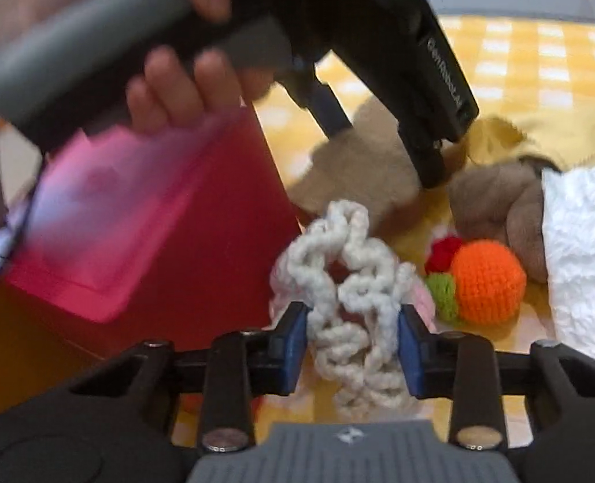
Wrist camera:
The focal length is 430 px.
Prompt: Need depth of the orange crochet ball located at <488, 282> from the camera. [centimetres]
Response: approx. 20 centimetres

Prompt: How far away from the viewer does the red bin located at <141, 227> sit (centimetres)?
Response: approx. 16 centimetres

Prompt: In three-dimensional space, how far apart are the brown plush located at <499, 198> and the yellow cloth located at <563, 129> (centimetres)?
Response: approx. 6 centimetres

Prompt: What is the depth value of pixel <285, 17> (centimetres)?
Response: approx. 15 centimetres

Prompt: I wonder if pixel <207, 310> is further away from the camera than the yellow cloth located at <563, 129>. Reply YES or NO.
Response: NO

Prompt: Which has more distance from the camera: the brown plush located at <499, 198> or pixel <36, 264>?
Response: the brown plush located at <499, 198>

